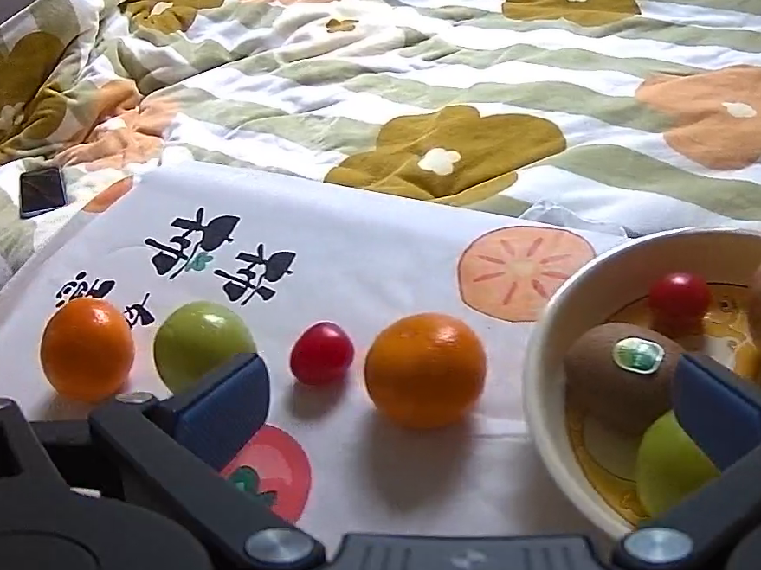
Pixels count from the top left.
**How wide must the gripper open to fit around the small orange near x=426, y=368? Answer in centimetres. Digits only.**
5.7

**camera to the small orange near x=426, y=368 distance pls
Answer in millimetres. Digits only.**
283

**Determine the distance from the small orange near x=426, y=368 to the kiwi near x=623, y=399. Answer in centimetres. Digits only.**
8.8

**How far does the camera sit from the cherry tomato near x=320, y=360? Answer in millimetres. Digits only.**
319

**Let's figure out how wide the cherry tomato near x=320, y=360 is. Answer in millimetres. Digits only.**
31

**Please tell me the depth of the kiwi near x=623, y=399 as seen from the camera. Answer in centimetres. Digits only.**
26.3

